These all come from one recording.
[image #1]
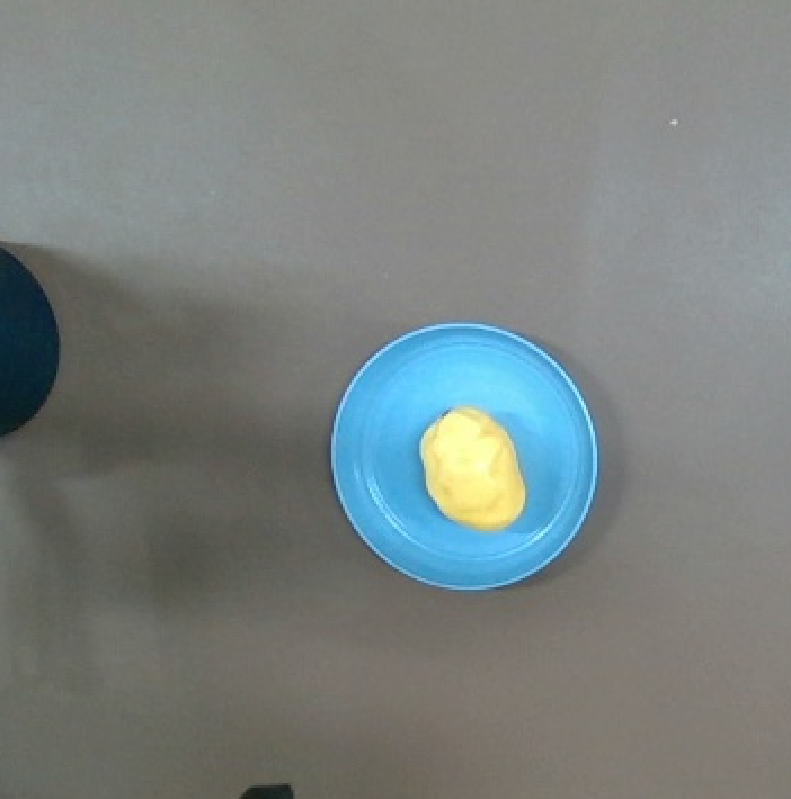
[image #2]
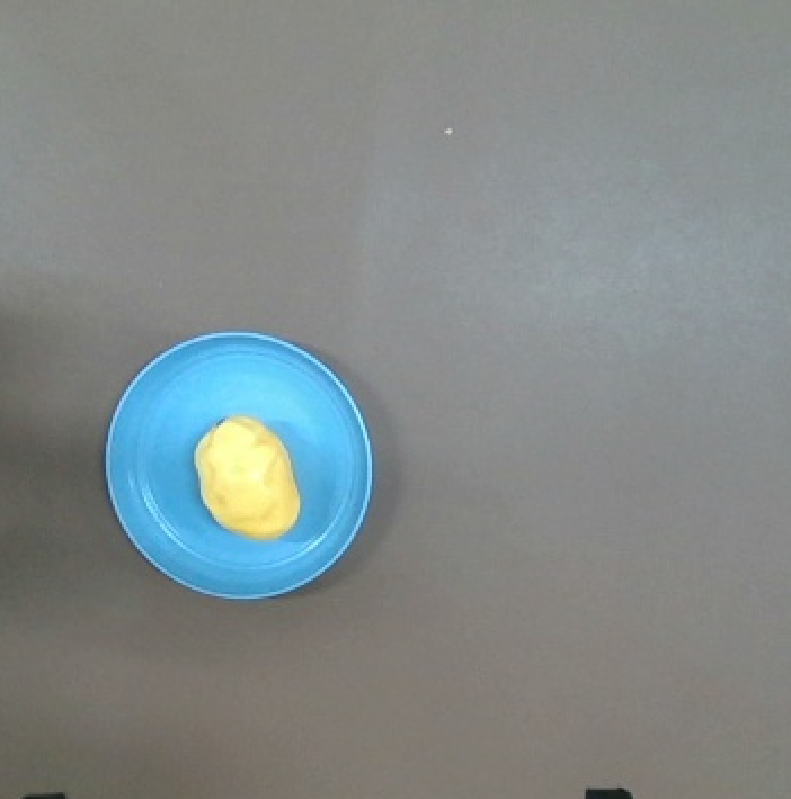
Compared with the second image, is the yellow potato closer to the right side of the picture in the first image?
Yes.
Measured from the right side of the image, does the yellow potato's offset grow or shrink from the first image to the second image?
Grow.
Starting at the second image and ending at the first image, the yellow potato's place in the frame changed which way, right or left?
Right.
